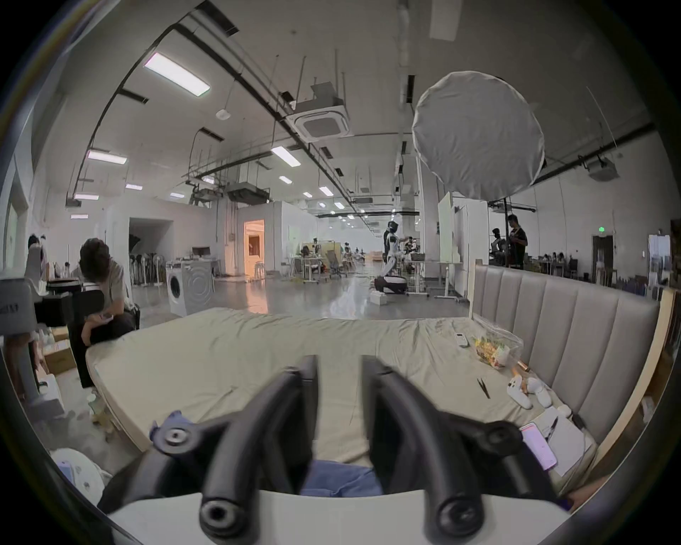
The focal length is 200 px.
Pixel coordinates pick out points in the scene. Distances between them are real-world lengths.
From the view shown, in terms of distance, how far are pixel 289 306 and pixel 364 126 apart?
596.5 cm

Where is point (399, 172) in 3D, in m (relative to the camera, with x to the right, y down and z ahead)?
(2.325, -3.946, 7.136)

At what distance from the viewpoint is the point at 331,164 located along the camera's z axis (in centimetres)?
801.6

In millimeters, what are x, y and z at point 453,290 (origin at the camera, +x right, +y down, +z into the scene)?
(2553, 393, 4118)

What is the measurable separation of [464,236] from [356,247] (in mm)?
4930

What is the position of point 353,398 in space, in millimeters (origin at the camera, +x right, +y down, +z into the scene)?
(39, 373, 522)

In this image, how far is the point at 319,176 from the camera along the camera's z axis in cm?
763.2

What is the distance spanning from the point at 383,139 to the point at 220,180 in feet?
20.804

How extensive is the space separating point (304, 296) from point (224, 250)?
16.026ft

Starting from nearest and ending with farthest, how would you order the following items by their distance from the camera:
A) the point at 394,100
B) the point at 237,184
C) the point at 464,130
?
the point at 464,130
the point at 394,100
the point at 237,184

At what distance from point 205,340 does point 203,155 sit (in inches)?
338.63

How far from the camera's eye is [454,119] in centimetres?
80.1

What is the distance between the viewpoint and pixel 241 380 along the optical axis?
0.572 m

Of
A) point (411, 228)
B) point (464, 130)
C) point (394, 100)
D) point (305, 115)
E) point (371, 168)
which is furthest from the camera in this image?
point (371, 168)

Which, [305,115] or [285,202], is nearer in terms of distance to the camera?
[305,115]

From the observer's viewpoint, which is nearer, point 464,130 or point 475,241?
point 464,130

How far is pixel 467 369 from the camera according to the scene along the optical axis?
1.958ft

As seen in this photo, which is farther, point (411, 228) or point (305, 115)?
point (411, 228)

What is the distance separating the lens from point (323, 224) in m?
7.994

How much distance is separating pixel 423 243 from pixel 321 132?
4.154m

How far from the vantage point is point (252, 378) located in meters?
0.589

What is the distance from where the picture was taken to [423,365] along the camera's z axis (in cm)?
67.0

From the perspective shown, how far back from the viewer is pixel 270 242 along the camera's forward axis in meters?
7.393
